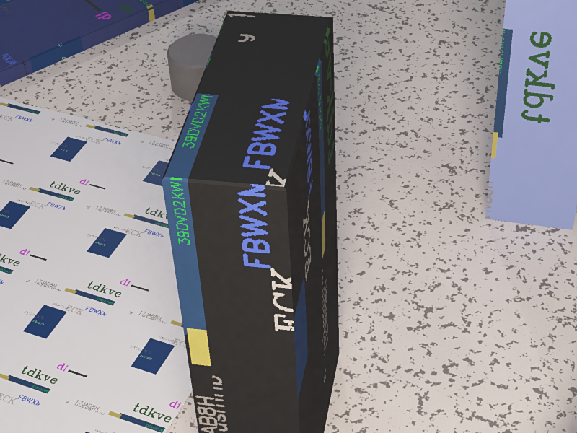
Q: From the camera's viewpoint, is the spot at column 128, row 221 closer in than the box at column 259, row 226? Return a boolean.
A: false
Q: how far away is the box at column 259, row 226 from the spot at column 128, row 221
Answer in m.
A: 0.253
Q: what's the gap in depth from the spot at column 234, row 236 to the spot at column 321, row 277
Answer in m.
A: 0.081
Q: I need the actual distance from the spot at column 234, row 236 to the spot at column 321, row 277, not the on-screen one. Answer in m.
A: 0.088
